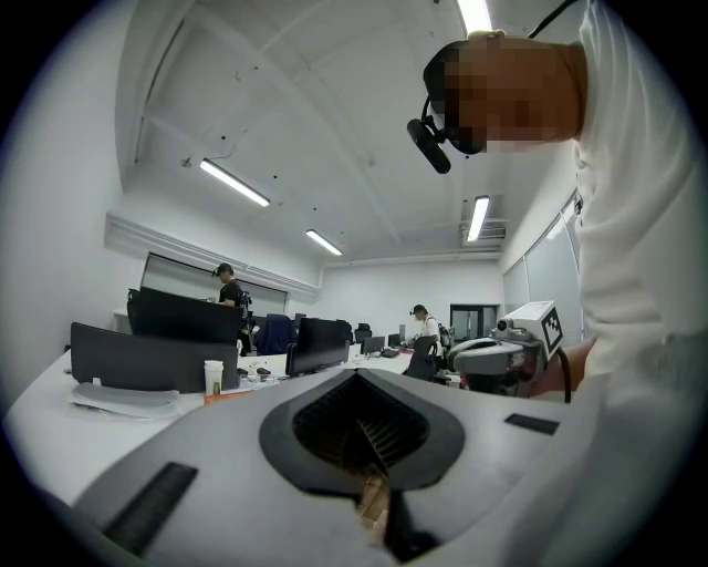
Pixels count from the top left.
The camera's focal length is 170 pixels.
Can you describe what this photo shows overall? It is a wide fisheye view of a white-walled office with desks, dark monitors and chairs under long ceiling lights. A person in a white top, with their face blurred out and a device on their head, leans in close on the right, and two more people in dark caps stand further back. A grey gripper-like device with a black ribbed part fills the bottom of the view.
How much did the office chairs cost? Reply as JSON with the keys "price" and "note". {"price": null, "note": "The price can't be told from a photo."}
Work out whether the point at 368,354 or the point at 263,358 is the more distant one. Answer in a sentence. It would be the point at 368,354.
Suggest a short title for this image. Fisheye view of an office
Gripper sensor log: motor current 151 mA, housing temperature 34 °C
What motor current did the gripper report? 151 mA
